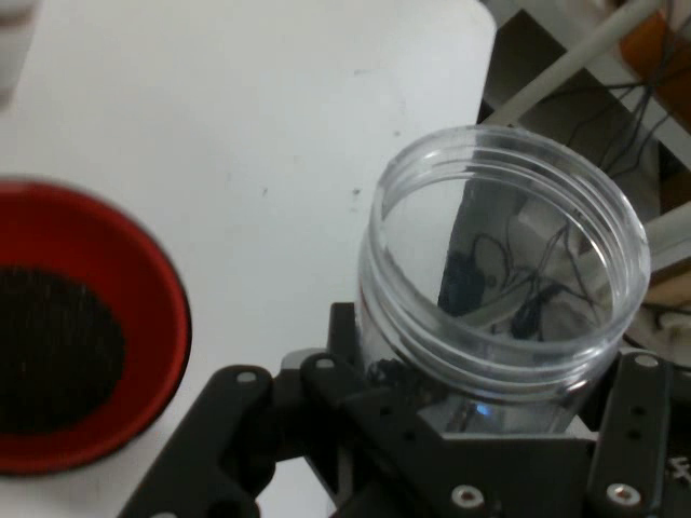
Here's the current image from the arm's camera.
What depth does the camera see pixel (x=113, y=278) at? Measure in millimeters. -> Estimated at 391 mm.
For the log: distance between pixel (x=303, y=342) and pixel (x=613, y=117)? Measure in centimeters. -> I get 136.6 cm.
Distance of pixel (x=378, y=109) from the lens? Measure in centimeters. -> 63.2 cm from the camera.
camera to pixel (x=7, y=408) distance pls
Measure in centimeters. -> Around 33.7 cm.
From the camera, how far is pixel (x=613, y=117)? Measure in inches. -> 62.8 in from the camera.
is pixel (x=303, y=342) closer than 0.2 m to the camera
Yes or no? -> No.
